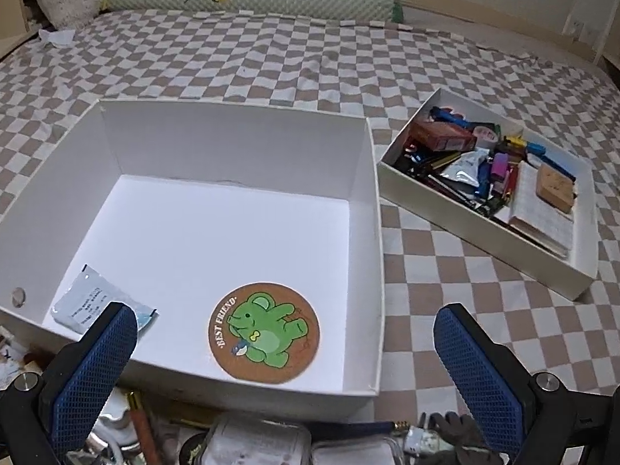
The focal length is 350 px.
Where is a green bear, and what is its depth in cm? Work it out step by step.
Position in the image: (264, 332)
Edges: (207, 326), (319, 339)
Size in pixels = √((319 - 207)² + (339 - 326)²) = 113 px
True size ≈ 9.9 cm
Depth = focal length × true size / size in pixels = 350 × 9.9 / 113 = 30.7 cm
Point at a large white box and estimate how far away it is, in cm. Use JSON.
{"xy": [373, 212], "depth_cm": 26.4}
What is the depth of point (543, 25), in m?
0.893
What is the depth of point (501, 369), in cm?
7.0
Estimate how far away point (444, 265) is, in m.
0.363
